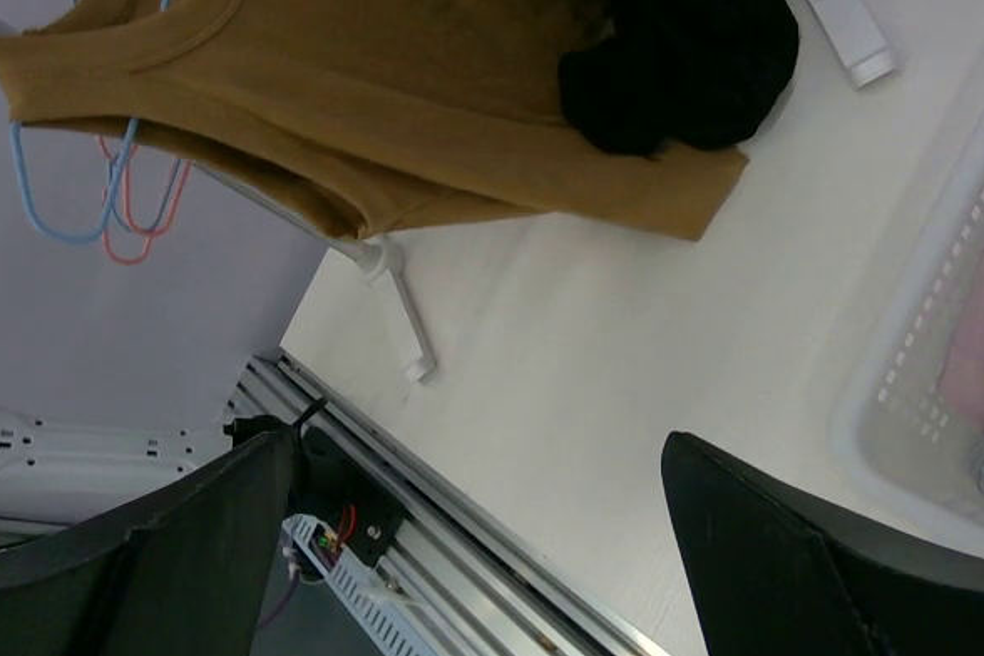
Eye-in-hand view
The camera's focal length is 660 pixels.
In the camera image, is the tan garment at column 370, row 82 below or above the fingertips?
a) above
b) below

a)

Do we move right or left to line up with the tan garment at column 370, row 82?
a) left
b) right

a)

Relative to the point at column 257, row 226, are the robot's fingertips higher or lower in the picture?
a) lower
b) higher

a)

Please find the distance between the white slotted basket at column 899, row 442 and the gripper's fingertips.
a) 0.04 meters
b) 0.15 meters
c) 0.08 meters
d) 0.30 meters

d)

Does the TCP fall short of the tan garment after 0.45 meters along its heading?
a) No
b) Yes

a)

